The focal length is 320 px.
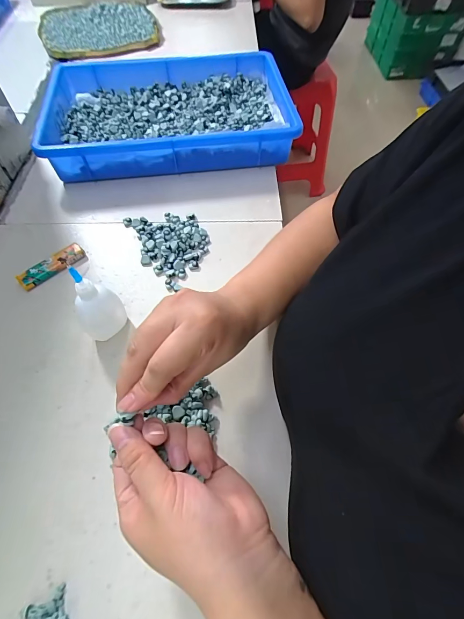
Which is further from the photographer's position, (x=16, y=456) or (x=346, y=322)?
(x=16, y=456)

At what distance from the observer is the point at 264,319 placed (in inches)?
10.93

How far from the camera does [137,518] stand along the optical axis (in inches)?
7.61

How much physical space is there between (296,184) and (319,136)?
0.224 metres

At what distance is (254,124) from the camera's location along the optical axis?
53.1cm

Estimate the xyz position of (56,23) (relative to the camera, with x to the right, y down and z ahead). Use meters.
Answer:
(-0.418, -0.680, 0.771)

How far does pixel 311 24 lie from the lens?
961 mm

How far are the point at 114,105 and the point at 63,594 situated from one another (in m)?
0.657

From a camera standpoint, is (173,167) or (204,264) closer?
(204,264)

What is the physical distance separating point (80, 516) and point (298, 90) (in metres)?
1.492

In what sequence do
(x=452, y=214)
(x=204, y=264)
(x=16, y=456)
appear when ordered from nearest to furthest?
(x=452, y=214)
(x=16, y=456)
(x=204, y=264)

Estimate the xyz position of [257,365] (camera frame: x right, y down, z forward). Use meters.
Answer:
(0.025, 0.055, 0.320)

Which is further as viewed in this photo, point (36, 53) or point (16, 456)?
point (36, 53)

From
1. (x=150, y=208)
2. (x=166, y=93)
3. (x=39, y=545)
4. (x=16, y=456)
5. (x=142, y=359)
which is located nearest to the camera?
(x=142, y=359)

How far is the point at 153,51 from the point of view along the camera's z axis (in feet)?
2.430

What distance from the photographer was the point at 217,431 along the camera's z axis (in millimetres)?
298

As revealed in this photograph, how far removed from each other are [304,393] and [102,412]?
19.5cm

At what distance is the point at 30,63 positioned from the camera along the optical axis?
30.27 inches

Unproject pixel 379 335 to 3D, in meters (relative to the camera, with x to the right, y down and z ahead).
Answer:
(0.086, 0.015, 0.188)

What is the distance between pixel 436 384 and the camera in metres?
0.149

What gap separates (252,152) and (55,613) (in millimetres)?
532

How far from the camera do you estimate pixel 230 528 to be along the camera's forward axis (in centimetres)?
18.2

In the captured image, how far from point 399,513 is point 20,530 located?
0.284 m
